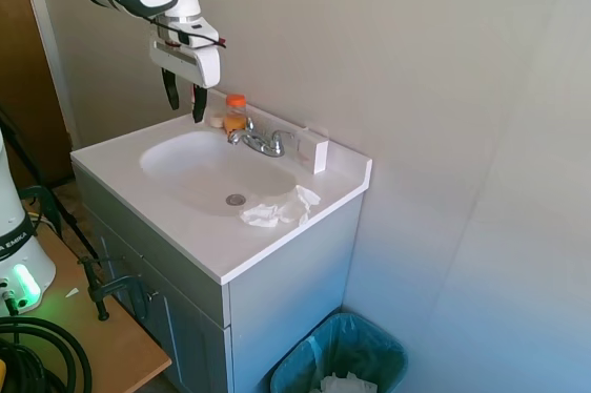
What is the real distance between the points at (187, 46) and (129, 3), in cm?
13.0
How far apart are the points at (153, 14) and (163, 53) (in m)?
0.150
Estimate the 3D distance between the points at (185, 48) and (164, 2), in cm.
9.6
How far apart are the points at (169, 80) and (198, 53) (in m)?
0.159
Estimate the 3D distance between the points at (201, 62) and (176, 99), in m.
0.184
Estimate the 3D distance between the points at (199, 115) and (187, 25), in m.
0.187
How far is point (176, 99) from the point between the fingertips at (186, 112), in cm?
4.4
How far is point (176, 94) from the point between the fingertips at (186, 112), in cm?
5.1
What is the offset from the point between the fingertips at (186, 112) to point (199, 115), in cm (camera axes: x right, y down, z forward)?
3.5, 1.2, -3.6
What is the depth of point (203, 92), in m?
0.869
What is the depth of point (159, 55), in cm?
88.4
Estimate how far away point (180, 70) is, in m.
0.854
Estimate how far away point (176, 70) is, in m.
0.865
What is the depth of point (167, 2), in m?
0.721
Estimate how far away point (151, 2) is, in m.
0.701
